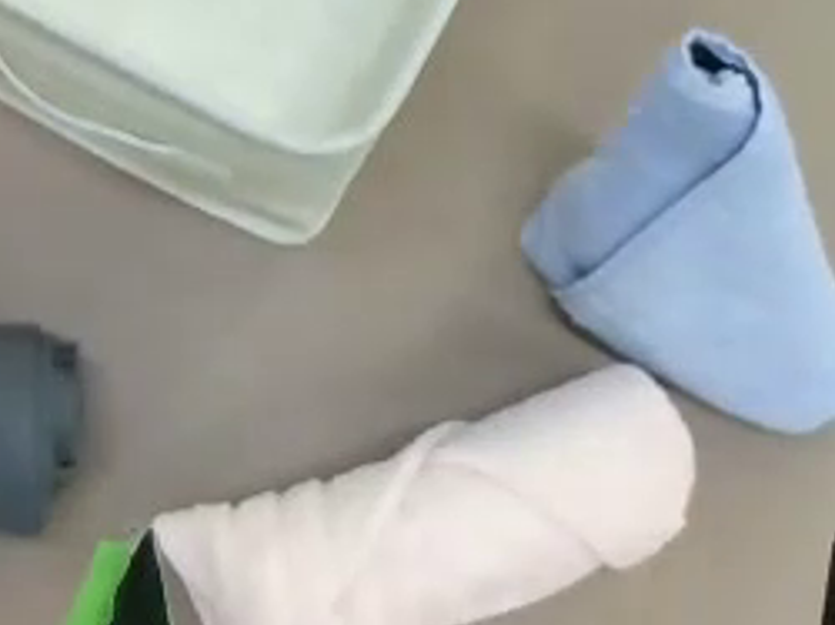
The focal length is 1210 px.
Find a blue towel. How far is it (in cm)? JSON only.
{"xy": [679, 248], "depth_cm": 47.7}
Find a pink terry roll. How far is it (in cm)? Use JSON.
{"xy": [315, 576], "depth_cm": 44.8}
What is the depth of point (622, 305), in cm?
52.2
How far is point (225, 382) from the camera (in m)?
0.530
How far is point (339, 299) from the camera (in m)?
0.552
